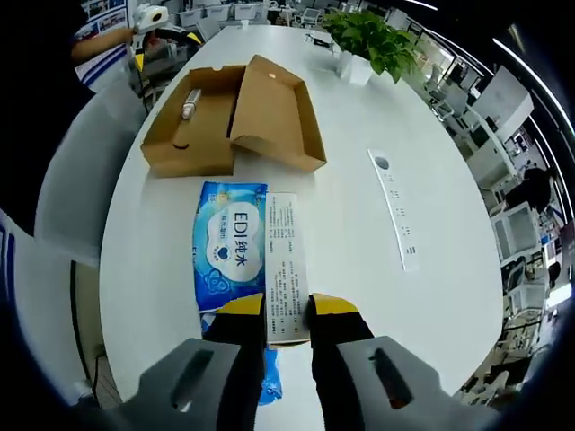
If the small silvery tube at x=190, y=101 had to go to where the open brown box at x=194, y=129 is, what would the move be in the camera's left/right, up/down and forward/back directions?

right: 2.9 cm, then down: 8.8 cm, then back: 0.3 cm

Camera-relative depth: does the blue wipes pack move closer or farther to get to the open brown box at x=194, y=129?

farther

Does sliding the blue wipes pack across to the long white carton at x=287, y=260 bring it closer to the camera or take it farther from the camera?

closer

Seen in the photo, is the open brown box at x=194, y=129 positioned left or right of the long white carton at x=287, y=260?

left

So the gripper opens to 6 cm. Is the long white carton at x=287, y=260 narrow enough for it? Answer yes or no.

yes

If the robot picked up the long white carton at x=287, y=260, which way would it have to carry it in the image to reach the open brown box at x=194, y=129, down or up?

up

vertically in the picture, does the open brown box at x=194, y=129 go down or up to reach the blue wipes pack?

down

